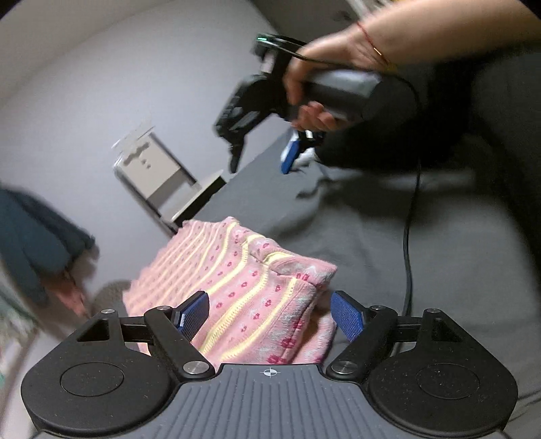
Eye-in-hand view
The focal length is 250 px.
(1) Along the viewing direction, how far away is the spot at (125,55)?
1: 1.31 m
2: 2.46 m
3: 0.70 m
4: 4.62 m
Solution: 1
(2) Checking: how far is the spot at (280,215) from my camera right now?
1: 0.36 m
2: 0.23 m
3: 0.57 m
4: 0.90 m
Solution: 1
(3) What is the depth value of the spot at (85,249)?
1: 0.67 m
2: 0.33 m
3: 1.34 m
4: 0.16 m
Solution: 3
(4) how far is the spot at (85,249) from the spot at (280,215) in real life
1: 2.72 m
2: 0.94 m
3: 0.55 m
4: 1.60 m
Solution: 4
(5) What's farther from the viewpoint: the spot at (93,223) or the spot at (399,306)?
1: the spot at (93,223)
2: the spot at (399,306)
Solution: 1
